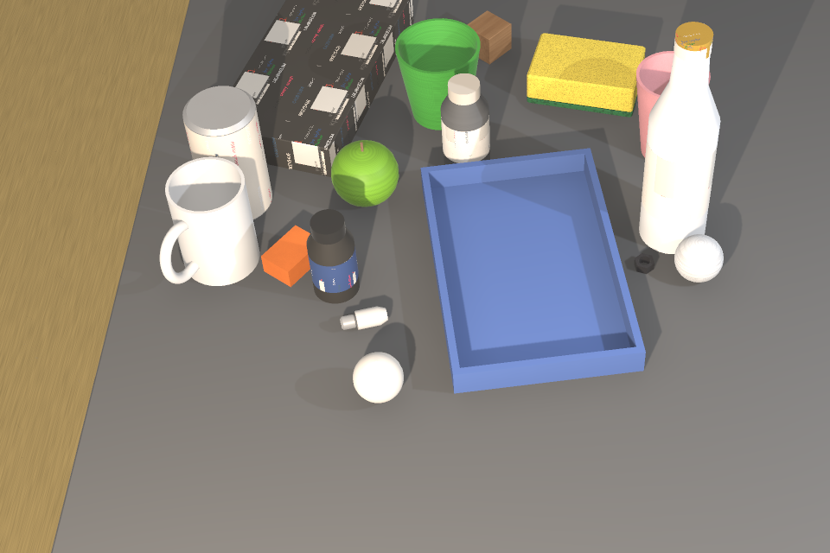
The distance between the camera and the nut comes out to 129 centimeters.
The estimated width of the ball at pixel (378, 377) is 4 centimeters.
In camera coordinates, the tray has a depth of 129 centimeters.
A grasp on the mug at pixel (213, 233) requires a jaw opening of about 7 centimeters.
For the tray, the width is 16 centimeters.
